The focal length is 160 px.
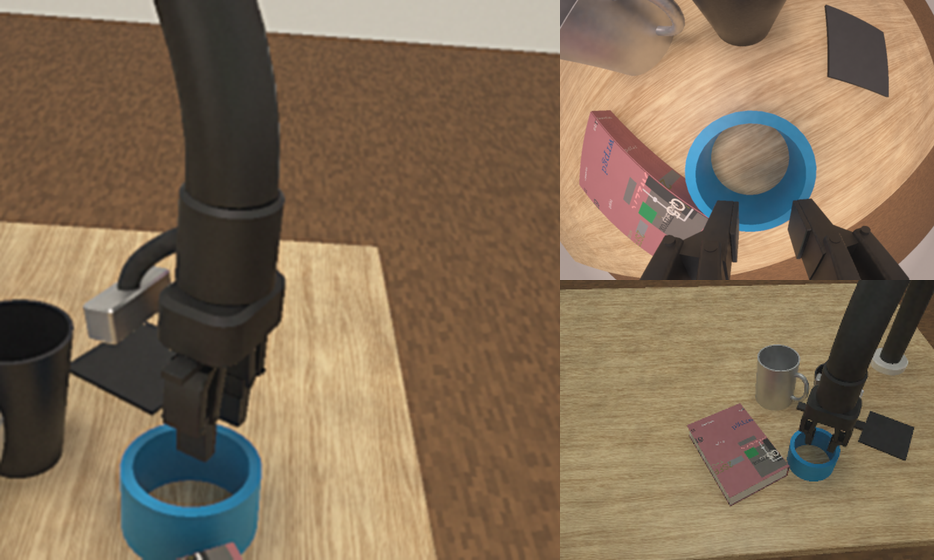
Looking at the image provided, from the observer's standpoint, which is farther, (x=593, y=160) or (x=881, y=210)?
(x=881, y=210)

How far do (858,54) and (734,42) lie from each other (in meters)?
0.135

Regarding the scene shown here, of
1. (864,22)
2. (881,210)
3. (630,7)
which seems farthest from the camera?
(881,210)

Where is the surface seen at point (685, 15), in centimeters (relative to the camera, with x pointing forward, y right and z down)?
(12.2, -6.8, -13.6)

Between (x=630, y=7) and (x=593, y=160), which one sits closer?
(x=630, y=7)

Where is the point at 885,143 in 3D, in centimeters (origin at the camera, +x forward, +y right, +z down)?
(14.4, 17.6, 0.4)

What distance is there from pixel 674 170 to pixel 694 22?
0.159 metres

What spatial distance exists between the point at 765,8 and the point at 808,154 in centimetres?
9.5

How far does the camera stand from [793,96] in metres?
0.137

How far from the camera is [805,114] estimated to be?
14.0 cm

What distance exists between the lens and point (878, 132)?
142 mm

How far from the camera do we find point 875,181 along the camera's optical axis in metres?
0.152

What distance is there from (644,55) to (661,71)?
29mm

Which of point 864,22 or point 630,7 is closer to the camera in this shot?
point 630,7

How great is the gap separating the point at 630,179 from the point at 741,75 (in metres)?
0.145

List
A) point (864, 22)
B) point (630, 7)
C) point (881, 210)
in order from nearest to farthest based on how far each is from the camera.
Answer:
point (630, 7)
point (864, 22)
point (881, 210)

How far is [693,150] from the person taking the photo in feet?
0.318

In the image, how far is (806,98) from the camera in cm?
13.7

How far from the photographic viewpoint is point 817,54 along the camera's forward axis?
0.129 meters

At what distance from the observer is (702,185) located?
112 mm

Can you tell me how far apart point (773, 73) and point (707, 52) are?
6.6cm

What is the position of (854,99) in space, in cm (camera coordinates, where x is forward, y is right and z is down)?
(13.6, 11.6, -4.4)

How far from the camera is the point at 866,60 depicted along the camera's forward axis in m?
0.123
